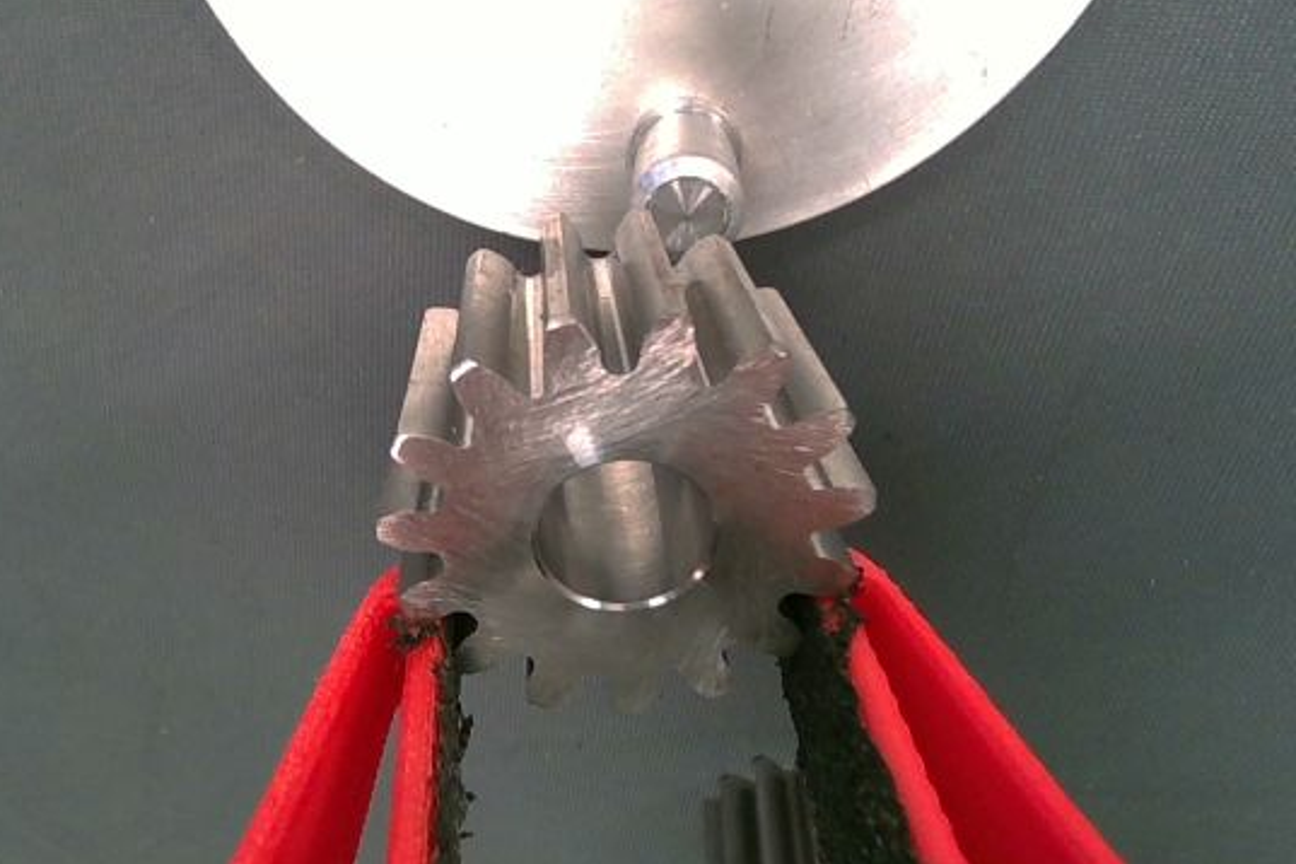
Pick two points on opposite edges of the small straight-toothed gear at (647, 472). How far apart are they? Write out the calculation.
Real size ≈ 3.7 cm
Endpoints: (404, 411), (851, 523)
Size in the image = √((851 − 404)² + (523 − 411)²) = 461 px
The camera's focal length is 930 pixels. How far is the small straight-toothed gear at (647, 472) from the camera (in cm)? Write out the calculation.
Depth = focal length × real size / size in the image = 930 × 3.7 / 461 = 7.5 cm
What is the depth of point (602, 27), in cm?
13.0
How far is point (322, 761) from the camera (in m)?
0.066
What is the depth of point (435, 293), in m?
0.158
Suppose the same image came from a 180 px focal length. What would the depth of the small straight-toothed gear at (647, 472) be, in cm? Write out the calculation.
Depth = focal length × real size / size in the image = 180 × 3.7 / 461 = 1.4 cm
